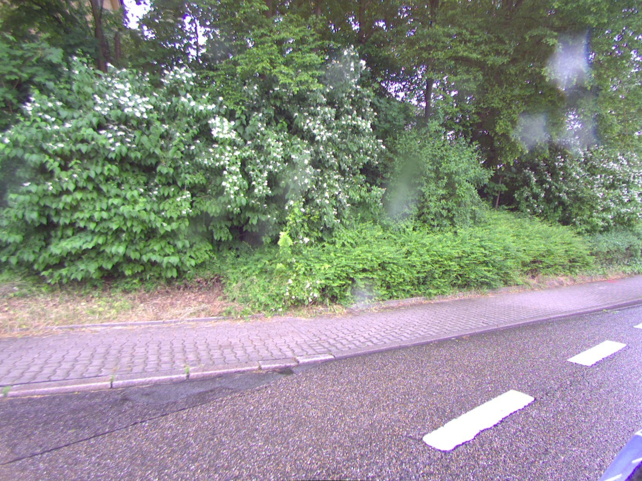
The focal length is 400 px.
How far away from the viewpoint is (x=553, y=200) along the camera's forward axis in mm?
13330

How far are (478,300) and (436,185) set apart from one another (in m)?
2.65

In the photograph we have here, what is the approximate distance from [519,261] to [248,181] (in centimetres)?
682

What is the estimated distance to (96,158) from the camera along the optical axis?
590 centimetres

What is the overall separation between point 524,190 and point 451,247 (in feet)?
20.7

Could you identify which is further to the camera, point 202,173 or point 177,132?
point 202,173

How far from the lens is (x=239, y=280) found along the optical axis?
22.6 feet

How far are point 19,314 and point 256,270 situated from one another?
11.1ft

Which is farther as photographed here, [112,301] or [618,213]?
[618,213]

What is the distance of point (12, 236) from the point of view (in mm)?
5840

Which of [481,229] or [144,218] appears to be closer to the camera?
[144,218]

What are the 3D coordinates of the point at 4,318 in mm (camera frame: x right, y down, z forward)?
(-4265, 1017, 5470)

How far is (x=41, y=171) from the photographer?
5998mm

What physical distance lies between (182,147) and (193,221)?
5.42ft

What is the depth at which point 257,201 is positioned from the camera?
6879 millimetres

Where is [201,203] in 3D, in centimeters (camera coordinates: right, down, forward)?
(-198, -59, 666)

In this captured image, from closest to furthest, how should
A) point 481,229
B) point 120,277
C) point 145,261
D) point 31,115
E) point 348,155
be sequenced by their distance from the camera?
point 31,115
point 120,277
point 145,261
point 348,155
point 481,229

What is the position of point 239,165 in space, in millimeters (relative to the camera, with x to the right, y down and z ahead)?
(-1504, -1345, 7401)

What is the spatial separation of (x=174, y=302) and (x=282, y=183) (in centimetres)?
259

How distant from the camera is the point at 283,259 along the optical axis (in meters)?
6.97

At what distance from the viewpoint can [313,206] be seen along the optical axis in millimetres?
7284

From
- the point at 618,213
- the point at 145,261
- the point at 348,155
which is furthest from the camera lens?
the point at 618,213

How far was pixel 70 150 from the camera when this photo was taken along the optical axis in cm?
567
